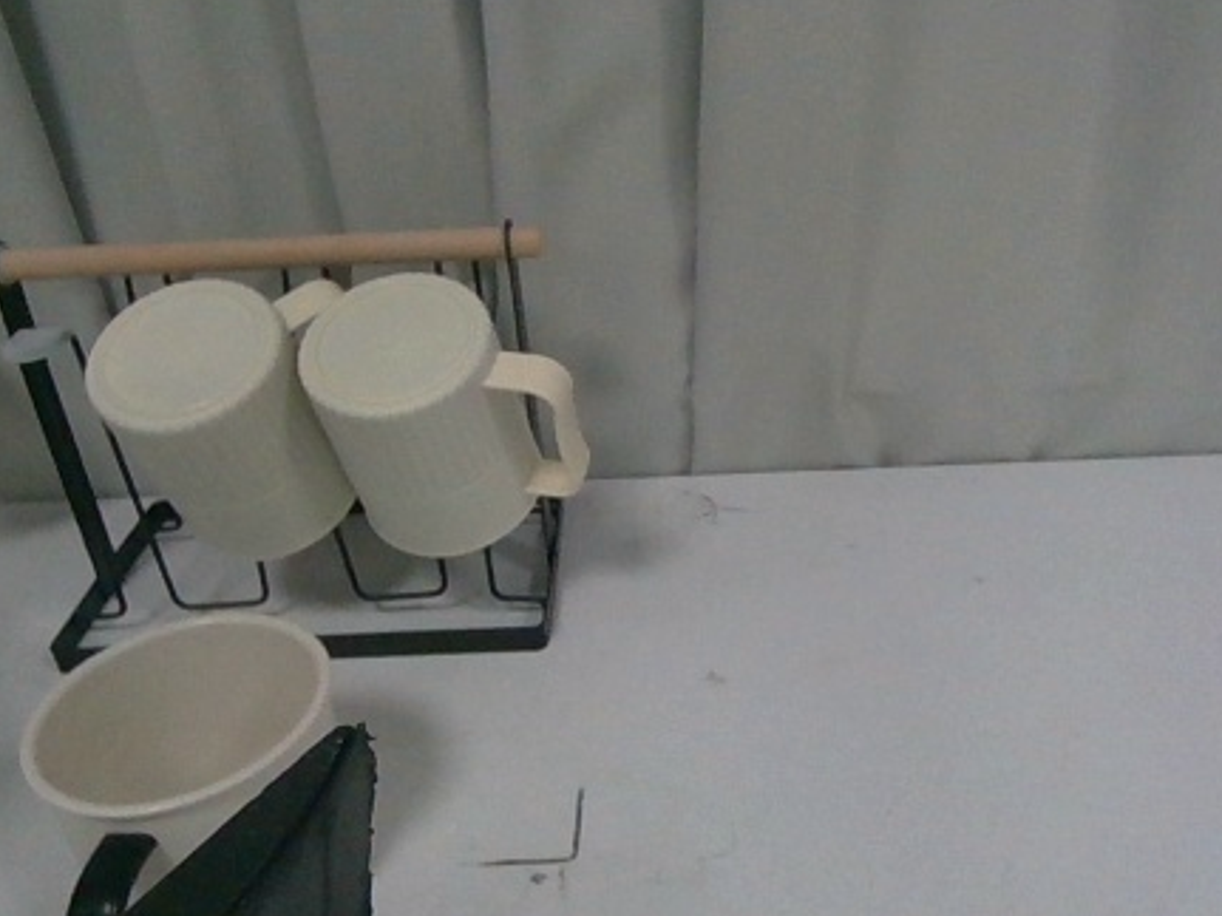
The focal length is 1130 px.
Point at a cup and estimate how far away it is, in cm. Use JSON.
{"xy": [174, 716], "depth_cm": 40.4}
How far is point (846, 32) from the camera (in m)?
0.485
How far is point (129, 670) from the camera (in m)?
0.387
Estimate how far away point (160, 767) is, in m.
0.404
